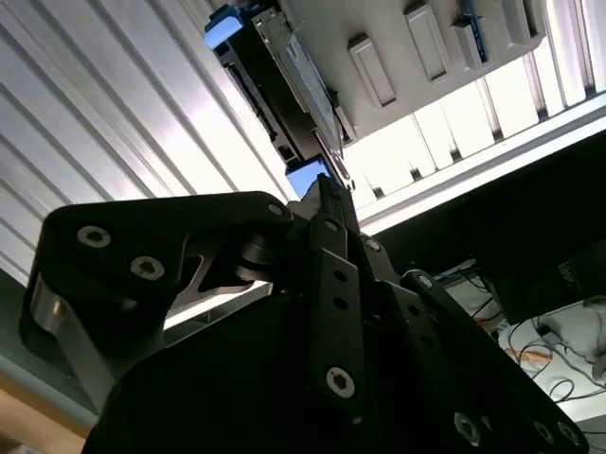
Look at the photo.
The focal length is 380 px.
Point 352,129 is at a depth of 32.1 centimetres.
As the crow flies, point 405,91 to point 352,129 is 5.2 centimetres.
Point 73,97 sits 31.8 centimetres from the camera.
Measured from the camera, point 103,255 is 7.1 centimetres away.
